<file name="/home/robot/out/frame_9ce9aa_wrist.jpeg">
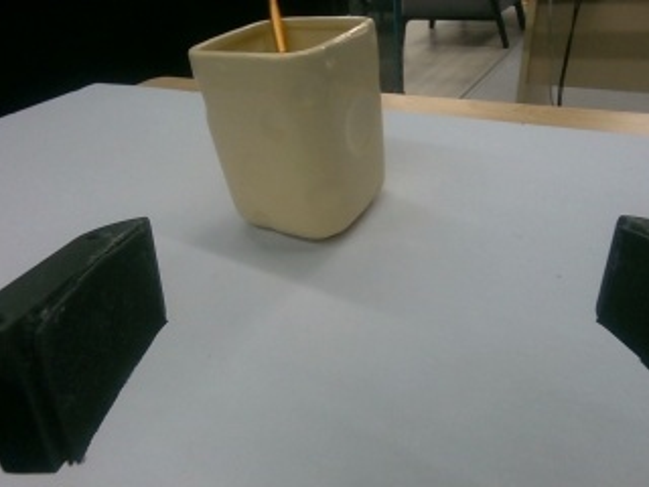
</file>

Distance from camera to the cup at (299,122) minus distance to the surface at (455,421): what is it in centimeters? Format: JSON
{"answer_cm": 5.7}
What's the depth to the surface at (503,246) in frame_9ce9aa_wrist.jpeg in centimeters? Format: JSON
{"answer_cm": 24.0}
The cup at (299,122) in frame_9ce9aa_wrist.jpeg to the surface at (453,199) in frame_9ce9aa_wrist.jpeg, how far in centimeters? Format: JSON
{"answer_cm": 12.1}
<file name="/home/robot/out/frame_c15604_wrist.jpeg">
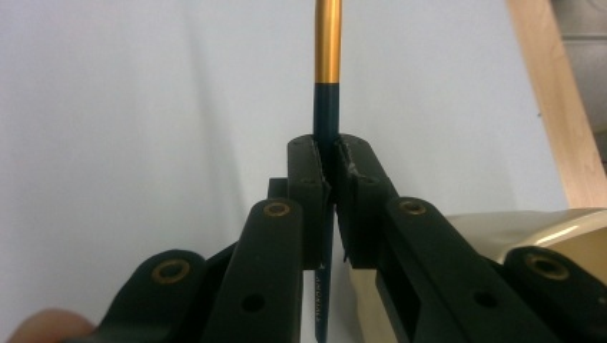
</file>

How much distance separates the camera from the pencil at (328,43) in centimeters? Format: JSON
{"answer_cm": 9.1}
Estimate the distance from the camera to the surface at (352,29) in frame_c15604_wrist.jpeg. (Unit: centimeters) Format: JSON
{"answer_cm": 23.4}
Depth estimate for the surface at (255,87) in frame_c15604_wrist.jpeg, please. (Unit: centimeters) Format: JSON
{"answer_cm": 20.3}
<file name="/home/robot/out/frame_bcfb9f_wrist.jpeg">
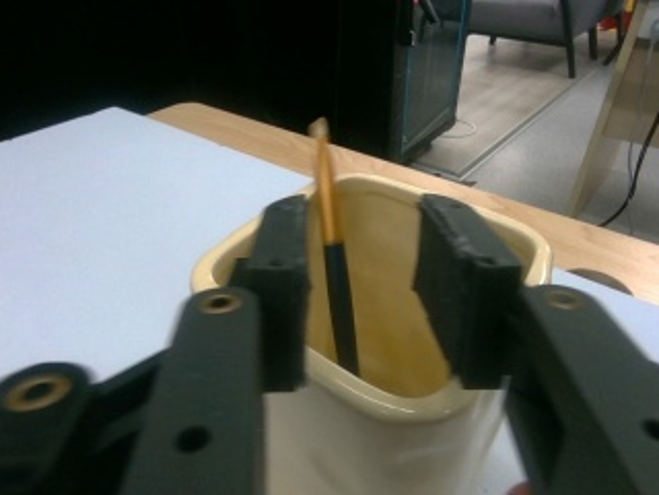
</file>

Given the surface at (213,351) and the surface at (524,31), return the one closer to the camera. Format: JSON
{"answer": "surface at (213,351)"}
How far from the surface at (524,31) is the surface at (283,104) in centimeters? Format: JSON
{"answer_cm": 224.5}
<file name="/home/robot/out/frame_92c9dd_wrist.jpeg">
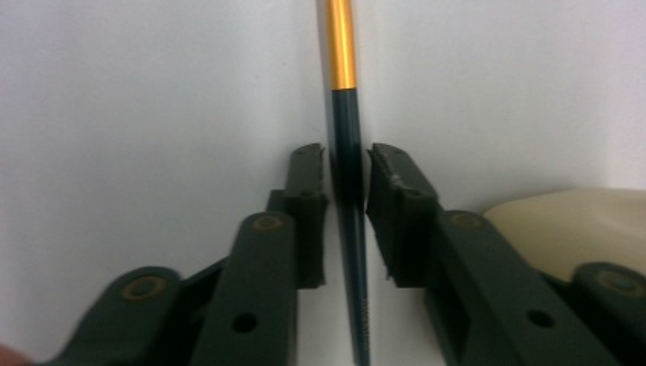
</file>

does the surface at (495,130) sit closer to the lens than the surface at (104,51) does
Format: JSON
{"answer": false}
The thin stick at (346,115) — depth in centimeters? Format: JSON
{"answer_cm": 9.9}
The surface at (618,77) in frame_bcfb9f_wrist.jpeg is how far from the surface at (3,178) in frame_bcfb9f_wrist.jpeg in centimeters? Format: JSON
{"answer_cm": 140.1}
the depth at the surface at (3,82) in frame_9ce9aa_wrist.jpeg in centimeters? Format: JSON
{"answer_cm": 75.8}
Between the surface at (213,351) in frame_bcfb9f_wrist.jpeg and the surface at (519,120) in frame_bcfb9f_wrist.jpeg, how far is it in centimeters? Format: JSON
{"answer_cm": 252.7}
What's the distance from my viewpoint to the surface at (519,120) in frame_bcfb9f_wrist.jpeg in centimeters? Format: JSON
{"answer_cm": 228.6}
